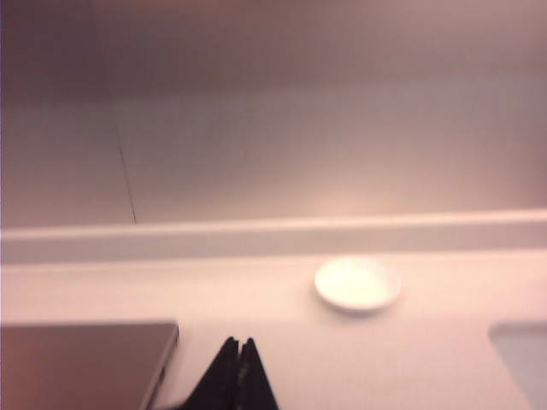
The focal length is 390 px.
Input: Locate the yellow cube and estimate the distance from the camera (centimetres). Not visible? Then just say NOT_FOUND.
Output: NOT_FOUND
